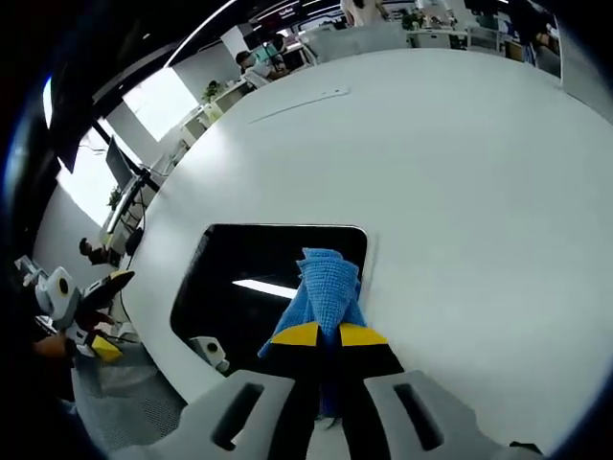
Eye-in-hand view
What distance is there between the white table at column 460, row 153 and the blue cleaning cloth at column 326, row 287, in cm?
about 19.8 cm
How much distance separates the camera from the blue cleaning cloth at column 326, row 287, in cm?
about 10.2 cm
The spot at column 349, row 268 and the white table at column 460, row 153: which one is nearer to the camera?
the spot at column 349, row 268
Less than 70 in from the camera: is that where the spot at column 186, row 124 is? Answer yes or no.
no
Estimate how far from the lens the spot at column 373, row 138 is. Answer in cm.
about 22.9 cm
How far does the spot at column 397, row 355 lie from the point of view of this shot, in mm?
about 104 mm
